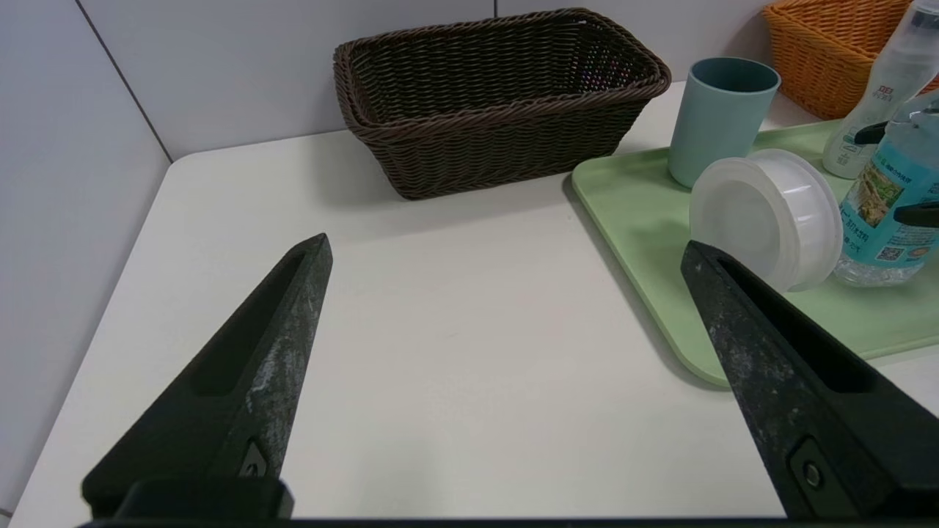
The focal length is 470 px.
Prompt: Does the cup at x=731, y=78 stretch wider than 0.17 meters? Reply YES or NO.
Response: NO.

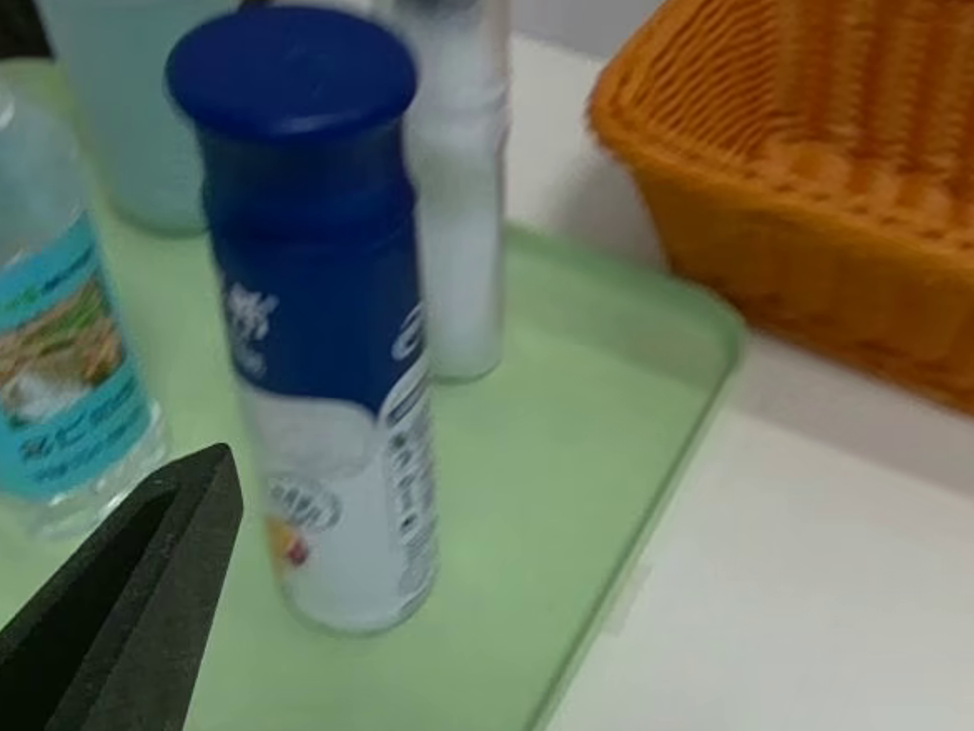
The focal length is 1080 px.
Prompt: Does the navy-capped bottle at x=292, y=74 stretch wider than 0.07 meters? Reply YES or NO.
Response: NO.

